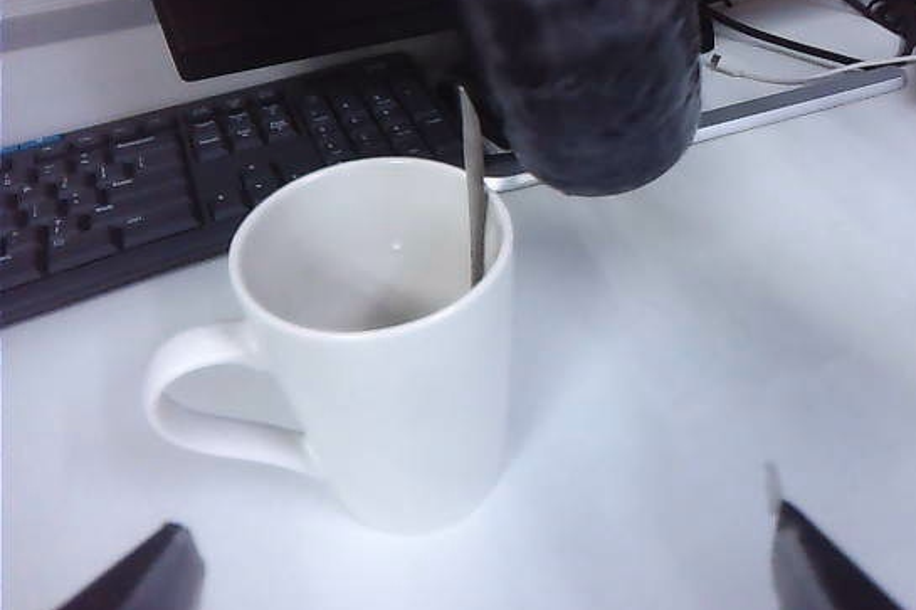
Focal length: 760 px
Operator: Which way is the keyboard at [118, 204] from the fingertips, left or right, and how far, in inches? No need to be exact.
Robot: Left 9in
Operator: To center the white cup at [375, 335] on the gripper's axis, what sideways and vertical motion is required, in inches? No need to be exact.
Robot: Left 2in / down 2in
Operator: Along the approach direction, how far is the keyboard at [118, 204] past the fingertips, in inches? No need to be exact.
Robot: 11in
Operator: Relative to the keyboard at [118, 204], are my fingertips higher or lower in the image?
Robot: Lower
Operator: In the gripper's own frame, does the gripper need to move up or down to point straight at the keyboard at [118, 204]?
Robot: Down
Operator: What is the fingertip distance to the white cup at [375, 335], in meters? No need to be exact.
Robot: 0.12m
